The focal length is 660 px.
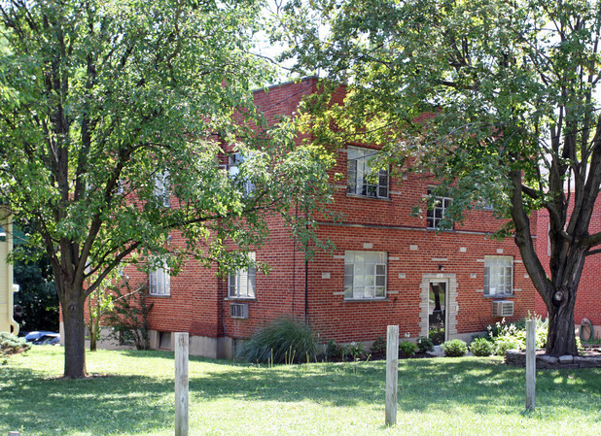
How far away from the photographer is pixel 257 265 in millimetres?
14134

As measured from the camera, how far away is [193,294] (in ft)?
69.3

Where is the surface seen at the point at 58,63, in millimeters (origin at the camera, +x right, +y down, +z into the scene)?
(-4132, -2644, 11314)

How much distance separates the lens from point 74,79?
1184 cm

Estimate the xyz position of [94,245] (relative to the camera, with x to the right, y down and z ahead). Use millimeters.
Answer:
(-4253, 563, 13701)

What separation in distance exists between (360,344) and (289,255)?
10.8ft

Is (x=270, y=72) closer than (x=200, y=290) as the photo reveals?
Yes

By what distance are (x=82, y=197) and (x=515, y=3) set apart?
10.1 m

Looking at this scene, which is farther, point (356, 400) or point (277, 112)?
point (277, 112)

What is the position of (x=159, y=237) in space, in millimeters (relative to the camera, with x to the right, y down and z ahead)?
(-2606, 361, 12291)

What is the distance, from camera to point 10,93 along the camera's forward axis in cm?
762

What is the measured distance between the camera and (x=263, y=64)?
1264 centimetres

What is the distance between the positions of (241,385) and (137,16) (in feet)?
21.7

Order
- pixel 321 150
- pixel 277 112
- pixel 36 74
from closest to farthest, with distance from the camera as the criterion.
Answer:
1. pixel 36 74
2. pixel 321 150
3. pixel 277 112

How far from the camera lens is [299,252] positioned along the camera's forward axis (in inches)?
725

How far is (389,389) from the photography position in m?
7.66

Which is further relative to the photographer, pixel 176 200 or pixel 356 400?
pixel 176 200

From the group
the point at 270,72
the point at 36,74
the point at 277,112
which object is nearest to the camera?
the point at 36,74

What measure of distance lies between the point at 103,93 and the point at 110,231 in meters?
2.83

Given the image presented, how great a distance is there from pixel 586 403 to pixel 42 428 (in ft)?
25.1

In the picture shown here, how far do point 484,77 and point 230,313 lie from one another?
34.2 feet

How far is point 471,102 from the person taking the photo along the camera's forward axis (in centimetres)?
1239

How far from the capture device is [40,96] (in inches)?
415
